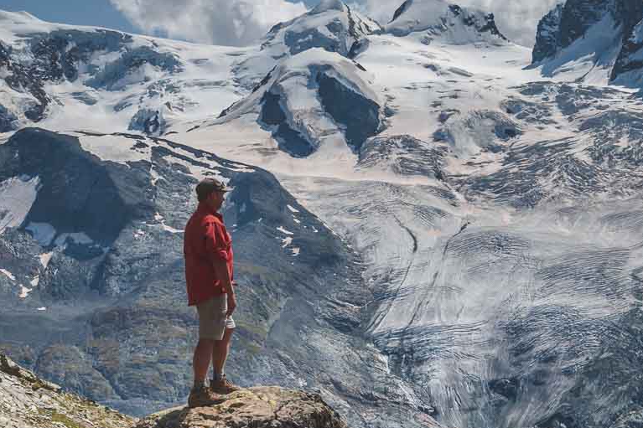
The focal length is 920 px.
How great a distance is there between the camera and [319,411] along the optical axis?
63.6ft

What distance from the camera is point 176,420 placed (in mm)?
18636

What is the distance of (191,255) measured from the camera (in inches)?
753

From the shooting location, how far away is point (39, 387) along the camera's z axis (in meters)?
45.3

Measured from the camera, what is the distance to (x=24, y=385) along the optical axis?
43571mm

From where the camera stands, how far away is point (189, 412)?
18802 millimetres

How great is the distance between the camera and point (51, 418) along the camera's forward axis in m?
40.1

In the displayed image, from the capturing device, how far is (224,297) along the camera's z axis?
19011 millimetres

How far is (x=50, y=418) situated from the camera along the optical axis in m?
40.0

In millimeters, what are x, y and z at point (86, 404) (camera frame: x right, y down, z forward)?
(-11843, 9832, 48389)
